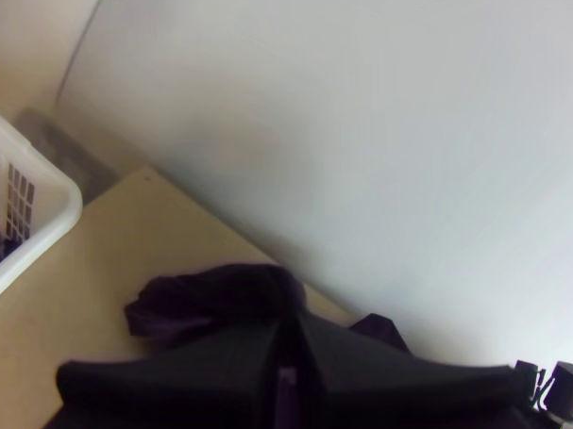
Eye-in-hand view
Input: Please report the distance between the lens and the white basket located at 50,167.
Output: about 35.9cm
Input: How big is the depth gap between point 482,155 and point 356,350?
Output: about 41.8cm
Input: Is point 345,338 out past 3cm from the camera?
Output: yes
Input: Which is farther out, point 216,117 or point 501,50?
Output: point 216,117
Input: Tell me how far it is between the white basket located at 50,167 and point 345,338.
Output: about 45.4cm
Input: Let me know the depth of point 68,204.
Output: about 34.4cm
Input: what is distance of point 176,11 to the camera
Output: about 48.7cm
